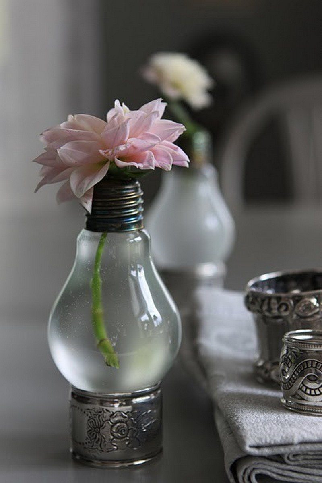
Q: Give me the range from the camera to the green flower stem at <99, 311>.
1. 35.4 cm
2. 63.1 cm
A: 2.
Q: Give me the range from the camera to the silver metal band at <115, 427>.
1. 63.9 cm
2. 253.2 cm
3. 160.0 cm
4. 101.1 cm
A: 1.
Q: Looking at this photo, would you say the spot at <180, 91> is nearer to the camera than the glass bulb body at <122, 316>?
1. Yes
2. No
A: 2.
